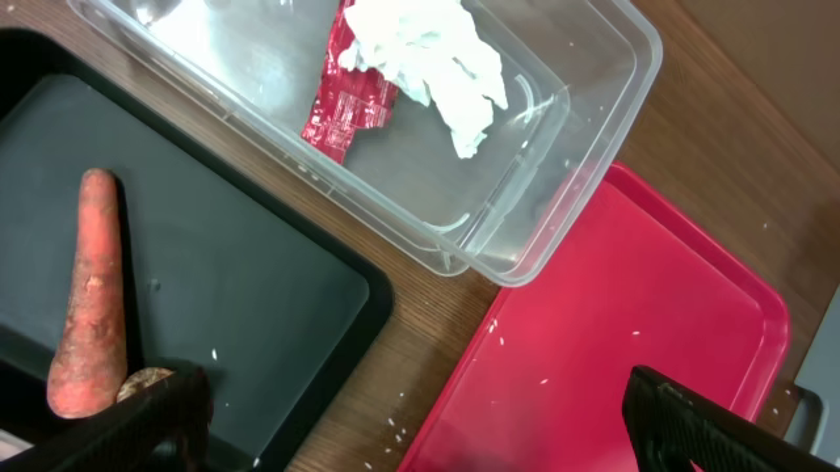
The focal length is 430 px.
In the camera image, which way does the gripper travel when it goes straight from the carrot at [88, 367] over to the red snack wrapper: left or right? Right
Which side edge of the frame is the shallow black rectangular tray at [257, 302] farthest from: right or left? Right
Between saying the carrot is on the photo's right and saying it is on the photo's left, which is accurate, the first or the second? The second
